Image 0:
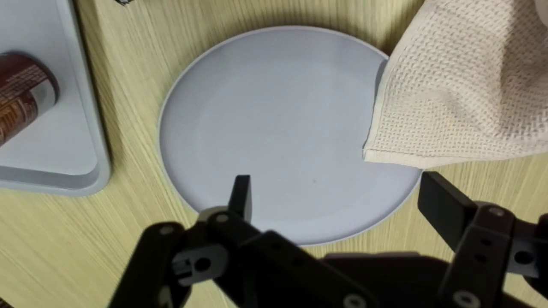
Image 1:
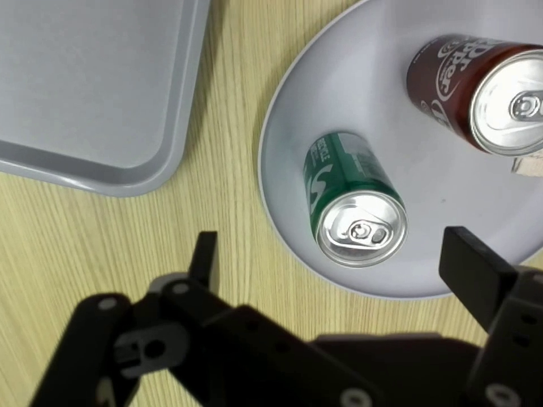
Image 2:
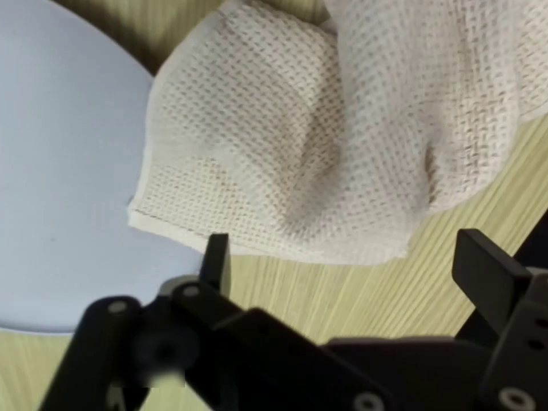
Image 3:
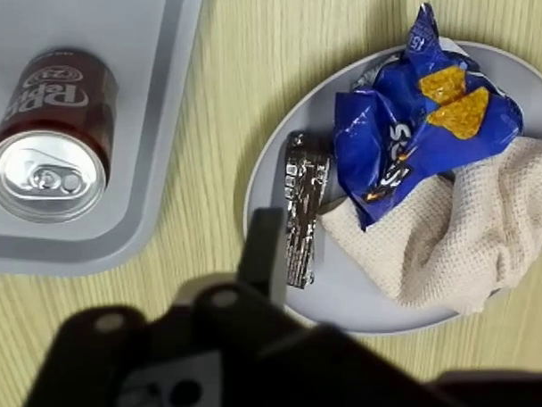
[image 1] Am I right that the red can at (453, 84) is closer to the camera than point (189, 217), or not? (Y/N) Y
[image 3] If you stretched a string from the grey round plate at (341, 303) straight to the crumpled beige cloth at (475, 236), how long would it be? ~14.1cm
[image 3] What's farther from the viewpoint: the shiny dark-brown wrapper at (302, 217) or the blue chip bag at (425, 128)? The shiny dark-brown wrapper
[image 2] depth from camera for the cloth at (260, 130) ~20.9cm
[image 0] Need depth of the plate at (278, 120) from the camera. ~30.1cm
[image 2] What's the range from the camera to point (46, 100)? ~22.8cm
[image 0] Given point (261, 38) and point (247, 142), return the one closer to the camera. Point (261, 38)
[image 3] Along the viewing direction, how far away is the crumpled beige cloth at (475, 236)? ~44.8cm
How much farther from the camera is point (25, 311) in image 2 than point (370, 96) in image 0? 4.7cm
